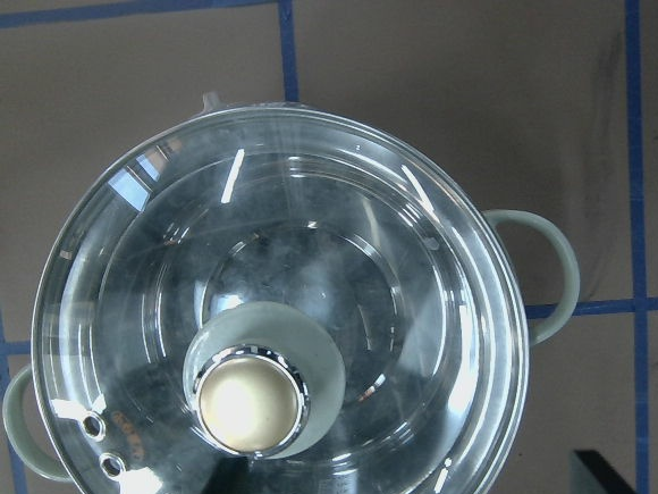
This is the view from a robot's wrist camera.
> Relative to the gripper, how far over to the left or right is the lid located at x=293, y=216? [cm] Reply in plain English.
Probably 5.8 cm to the left.
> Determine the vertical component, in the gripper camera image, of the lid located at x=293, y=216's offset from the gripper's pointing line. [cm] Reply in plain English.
About 7.8 cm up.
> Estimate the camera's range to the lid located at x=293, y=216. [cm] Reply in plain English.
The camera is 32.8 cm from the lid located at x=293, y=216.
